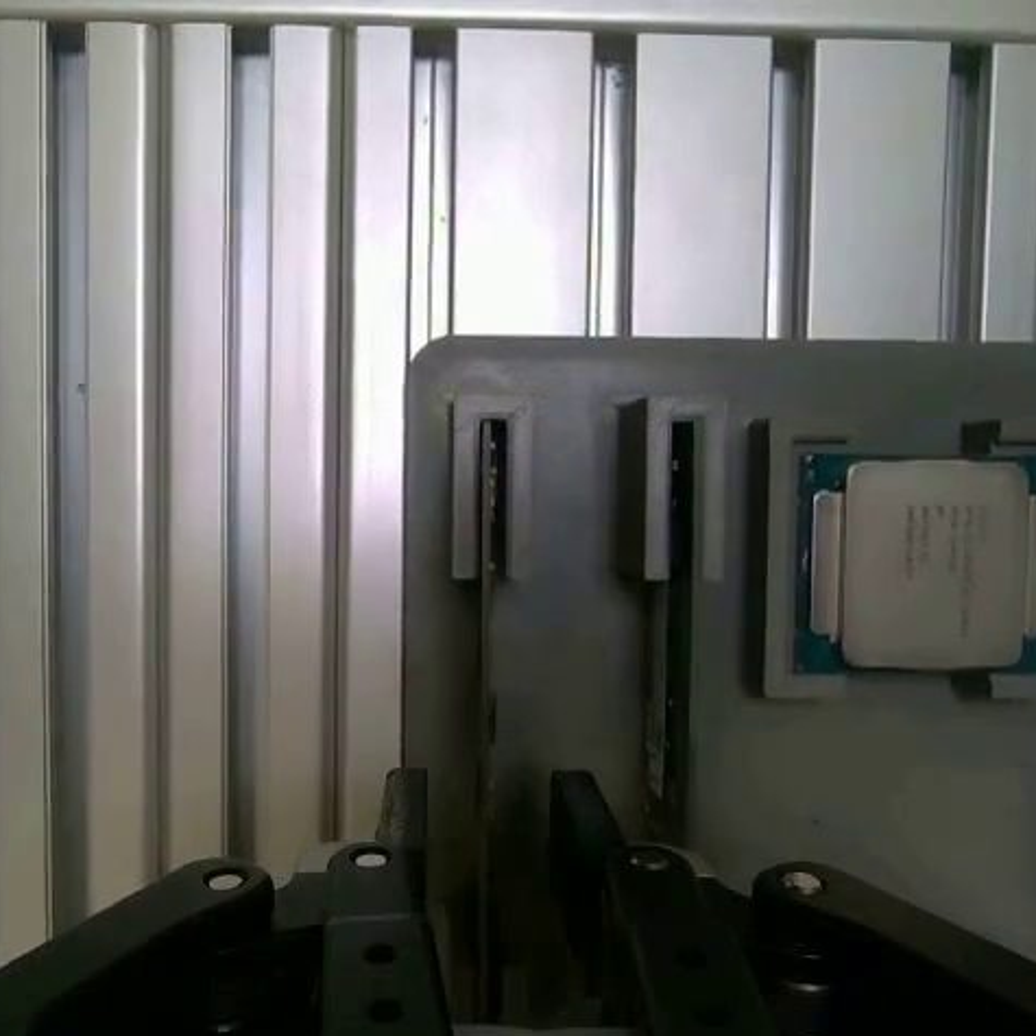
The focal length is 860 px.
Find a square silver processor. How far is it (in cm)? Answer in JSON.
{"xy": [934, 587], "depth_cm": 17.2}
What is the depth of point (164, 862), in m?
0.191
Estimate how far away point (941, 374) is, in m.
0.184
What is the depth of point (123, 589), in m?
0.189
